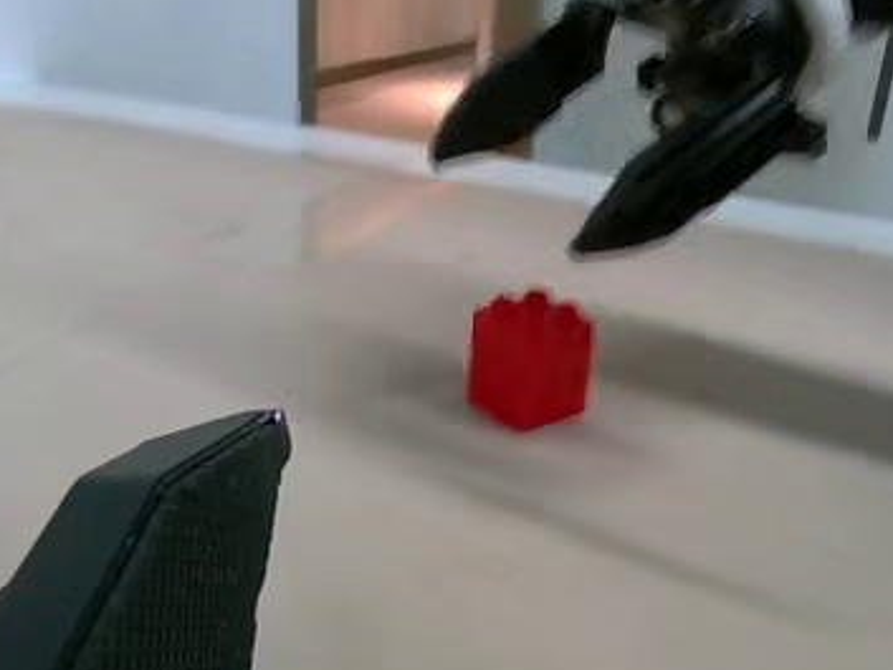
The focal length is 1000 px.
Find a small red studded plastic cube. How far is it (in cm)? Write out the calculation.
Position in the image: (532, 355)
Opposite edges: (525, 431), (537, 288)
Apparent span = √((537 − 525)² + (431 − 288)²) = 144 px
Real span ≈ 4.9 cm
Distance = focal length × real span ÷ apparent span = 1000 × 4.9 ÷ 144 = 34.0 cm
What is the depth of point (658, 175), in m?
0.270
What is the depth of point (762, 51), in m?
0.288
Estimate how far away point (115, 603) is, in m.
0.065
